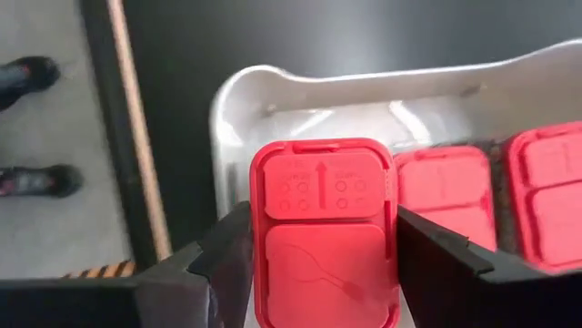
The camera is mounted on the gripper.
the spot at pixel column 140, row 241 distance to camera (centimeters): 19.3
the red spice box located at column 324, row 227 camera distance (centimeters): 8.6
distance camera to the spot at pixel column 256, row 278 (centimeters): 8.9
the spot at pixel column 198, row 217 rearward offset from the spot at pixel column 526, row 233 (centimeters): 7.3
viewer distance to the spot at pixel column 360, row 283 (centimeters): 8.5
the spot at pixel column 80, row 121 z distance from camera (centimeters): 86.2
